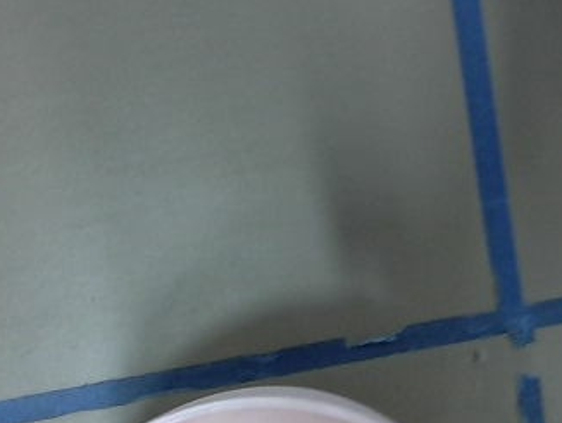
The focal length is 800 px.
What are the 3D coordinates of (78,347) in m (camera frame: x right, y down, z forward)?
(-0.076, 0.051, 0.304)

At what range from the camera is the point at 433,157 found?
11.38 inches

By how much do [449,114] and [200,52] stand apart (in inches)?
3.60

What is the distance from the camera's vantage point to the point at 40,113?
0.298 metres

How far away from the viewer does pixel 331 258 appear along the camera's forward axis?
0.294 metres

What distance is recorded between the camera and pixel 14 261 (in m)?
0.303

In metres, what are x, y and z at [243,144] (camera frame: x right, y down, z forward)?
(-0.013, -0.024, 0.293)

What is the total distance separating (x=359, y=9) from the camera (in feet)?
0.941

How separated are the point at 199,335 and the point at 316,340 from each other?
4.4 centimetres

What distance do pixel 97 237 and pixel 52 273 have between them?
2.2cm

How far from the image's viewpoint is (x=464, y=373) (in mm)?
294

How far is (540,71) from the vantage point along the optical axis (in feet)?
0.932

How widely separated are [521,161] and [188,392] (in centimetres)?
15.1

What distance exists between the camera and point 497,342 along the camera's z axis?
0.292m

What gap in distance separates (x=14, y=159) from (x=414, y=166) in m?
0.145

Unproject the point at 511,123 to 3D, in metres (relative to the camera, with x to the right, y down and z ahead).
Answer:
(0.083, -0.032, 0.286)

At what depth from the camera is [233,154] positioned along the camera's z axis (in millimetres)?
294

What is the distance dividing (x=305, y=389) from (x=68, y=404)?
0.091m
